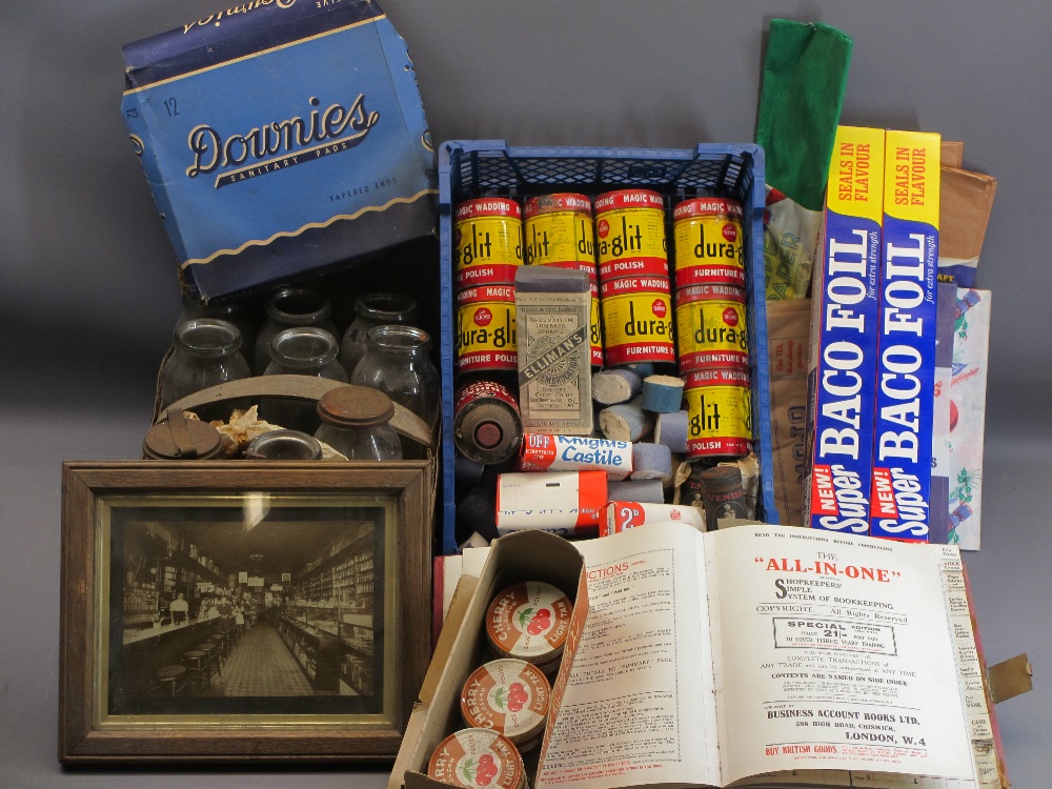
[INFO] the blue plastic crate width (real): 0.31 meters
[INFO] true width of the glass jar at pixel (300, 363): 0.09 meters
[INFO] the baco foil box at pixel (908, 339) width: 0.05 meters
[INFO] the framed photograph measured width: 0.29 meters
